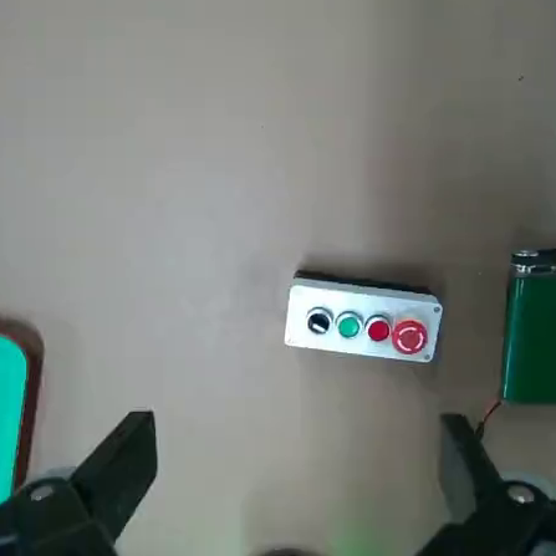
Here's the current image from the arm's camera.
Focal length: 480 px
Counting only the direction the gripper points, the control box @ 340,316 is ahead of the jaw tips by 36.9 cm.
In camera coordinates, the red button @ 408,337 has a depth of 52.0 cm.
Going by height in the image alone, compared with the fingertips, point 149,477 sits lower.
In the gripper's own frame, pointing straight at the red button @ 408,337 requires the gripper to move down.
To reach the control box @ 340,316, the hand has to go right.
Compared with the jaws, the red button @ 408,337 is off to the right.
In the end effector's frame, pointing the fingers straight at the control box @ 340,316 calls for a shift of 1.7 cm to the right and 5.3 cm down.
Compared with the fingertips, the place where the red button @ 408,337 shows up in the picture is higher.
